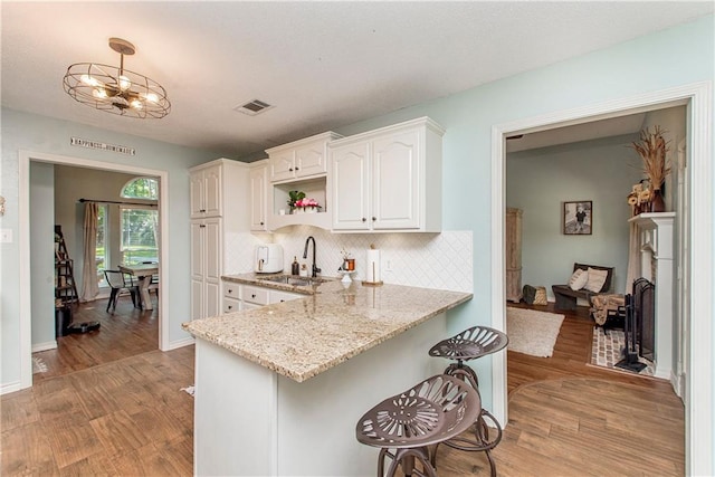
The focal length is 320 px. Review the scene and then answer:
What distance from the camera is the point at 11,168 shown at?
281 centimetres

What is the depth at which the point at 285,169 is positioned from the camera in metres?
3.36

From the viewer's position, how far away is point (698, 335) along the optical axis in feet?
5.44

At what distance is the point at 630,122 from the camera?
4.30 meters

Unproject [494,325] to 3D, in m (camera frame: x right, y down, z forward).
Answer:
(1.01, 0.64, 2.33)

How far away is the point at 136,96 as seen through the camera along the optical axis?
6.49 feet

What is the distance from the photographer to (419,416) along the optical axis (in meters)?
1.25

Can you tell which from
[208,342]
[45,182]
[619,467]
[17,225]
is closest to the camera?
[208,342]

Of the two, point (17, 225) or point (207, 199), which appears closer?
point (17, 225)

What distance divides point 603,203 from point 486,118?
4.62 metres

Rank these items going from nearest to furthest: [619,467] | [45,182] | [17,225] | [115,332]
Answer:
1. [619,467]
2. [17,225]
3. [45,182]
4. [115,332]

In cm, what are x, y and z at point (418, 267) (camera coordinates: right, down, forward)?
(53, 25, 276)

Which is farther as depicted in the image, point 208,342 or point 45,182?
point 45,182

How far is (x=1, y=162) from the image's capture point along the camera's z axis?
9.05 ft

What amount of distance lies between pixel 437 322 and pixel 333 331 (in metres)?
1.11

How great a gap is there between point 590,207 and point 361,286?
5.10 metres

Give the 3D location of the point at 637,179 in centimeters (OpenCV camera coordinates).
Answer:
(464, -98, 526)

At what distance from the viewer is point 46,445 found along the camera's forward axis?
6.85ft

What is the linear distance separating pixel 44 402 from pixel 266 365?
9.28 feet

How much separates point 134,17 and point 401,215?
197 cm

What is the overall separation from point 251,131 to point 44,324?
3409 millimetres

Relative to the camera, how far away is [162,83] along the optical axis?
7.70 ft
